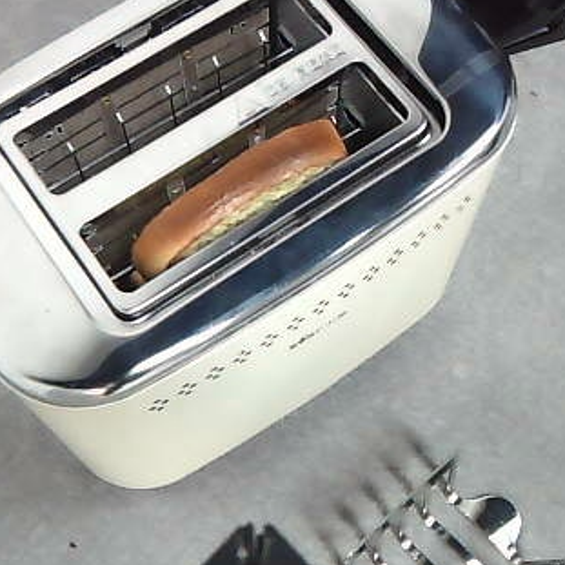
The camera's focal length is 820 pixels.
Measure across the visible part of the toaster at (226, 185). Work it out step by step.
Actual size ~ 21.5 cm
Edge pixels: (113, 7), (346, 372)
Size in pixels = sqrt((346 - 113)**2 + (372 - 7)**2) = 433 px
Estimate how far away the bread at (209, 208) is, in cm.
34.5
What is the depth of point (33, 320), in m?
0.312
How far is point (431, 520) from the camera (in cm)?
46.9
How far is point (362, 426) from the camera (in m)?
0.488
